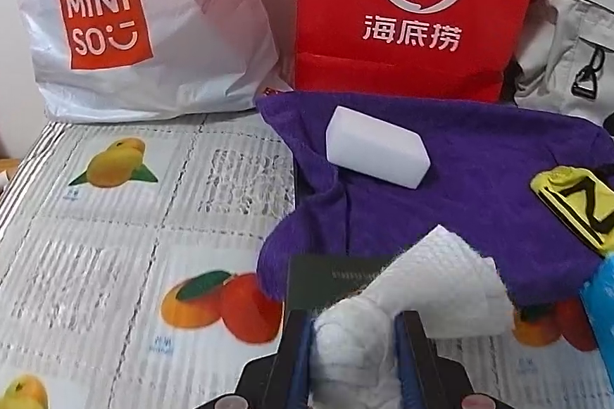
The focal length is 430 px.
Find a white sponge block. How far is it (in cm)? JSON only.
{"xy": [360, 142], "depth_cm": 34.1}
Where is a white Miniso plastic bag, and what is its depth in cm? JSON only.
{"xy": [141, 8], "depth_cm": 28.0}
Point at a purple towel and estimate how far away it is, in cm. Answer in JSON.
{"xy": [486, 148], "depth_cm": 42.7}
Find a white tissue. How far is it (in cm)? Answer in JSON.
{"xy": [455, 288], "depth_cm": 14.0}
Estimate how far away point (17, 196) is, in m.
0.308
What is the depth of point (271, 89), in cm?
43.5
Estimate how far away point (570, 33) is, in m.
0.410
